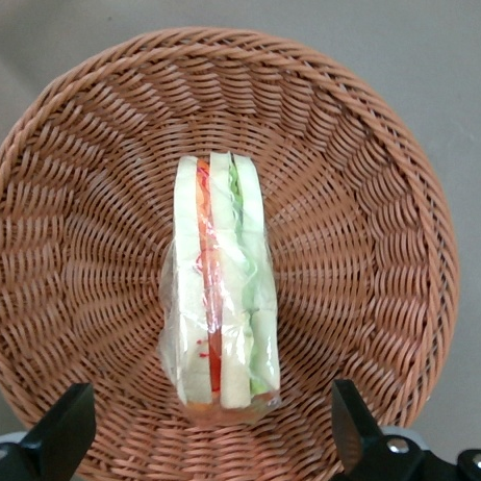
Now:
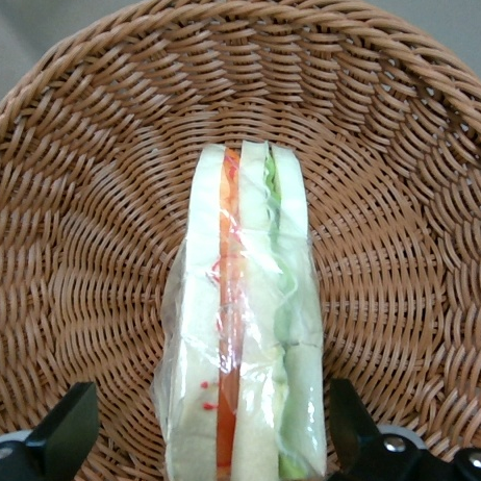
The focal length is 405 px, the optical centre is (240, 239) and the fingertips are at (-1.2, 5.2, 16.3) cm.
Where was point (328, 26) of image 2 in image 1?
[270, 63]
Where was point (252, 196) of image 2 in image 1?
[221, 201]
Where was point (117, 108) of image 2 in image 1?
[104, 128]
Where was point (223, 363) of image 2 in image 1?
[210, 326]
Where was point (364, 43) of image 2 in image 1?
[299, 75]
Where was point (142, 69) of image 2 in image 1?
[123, 96]
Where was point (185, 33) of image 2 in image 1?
[157, 68]
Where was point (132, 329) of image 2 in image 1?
[135, 305]
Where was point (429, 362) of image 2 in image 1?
[364, 311]
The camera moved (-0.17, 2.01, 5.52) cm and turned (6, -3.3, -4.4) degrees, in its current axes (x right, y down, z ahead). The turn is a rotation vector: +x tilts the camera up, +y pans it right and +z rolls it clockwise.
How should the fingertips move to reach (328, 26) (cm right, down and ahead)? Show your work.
Same point in image 1: (270, 63)
Lens distortion: small
With the camera's turn undone = (270, 63) rotated by (-6, 3.3, 4.4) degrees = (303, 114)
Parallax in y = 114 − 26 = 88 px
Pixels from centre = 114 − 239 = -125 px
Depth = (focal length × move down − pixels from centre × move ahead) ÷ parallax = (405 × 2.01 − (-125) × 5.52) ÷ 88 = (814.05 − (-690)) ÷ 88 = 1504.05 ÷ 88 = 17.1 cm
Right of the camera = (x − centre x) × depth ÷ focal length = (328 − 240) × 17.1 ÷ 405 = 3.7 cm
Down from the camera = (y − centre y) × depth ÷ focal length = (26 − 239) × 17.1 ÷ 405 = -9.0 cm
Offset = (right, down, depth) − fingertips = (3.7, -9.0, 17.1) − (-1.2, 5.2, 16.3) = (4.9, -14.2, 0.8) cm
If I closed now, would that point be between the fingertips? no
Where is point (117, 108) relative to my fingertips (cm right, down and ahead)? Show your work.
Same point in image 1: (104, 128)
Lens distortion: small
With the camera's turn undone = (104, 128) rotated by (-6, 3.3, 4.4) degrees = (139, 165)
Parallax in y = 165 − 108 = 57 px
Pixels from centre = 165 − 239 = -74 px
Depth = (focal length × move down − pixels from centre × move ahead) ÷ parallax = (405 × 2.01 − (-74) × 5.52) ÷ 57 = (814.05 − (-408.48)) ÷ 57 = 1222.53 ÷ 57 = 21.4 cm
Right of the camera = (x − centre x) × depth ÷ focal length = (117 − 240) × 21.4 ÷ 405 = -6.5 cm
Down from the camera = (y − centre y) × depth ÷ focal length = (108 − 239) × 21.4 ÷ 405 = -6.9 cm
Offset = (right, down, depth) − fingertips = (-6.5, -6.9, 21.4) − (-1.2, 5.2, 16.3) = (-5.3, -12.1, 5.1) cm
If I closed now, would that point be between the fingertips? no
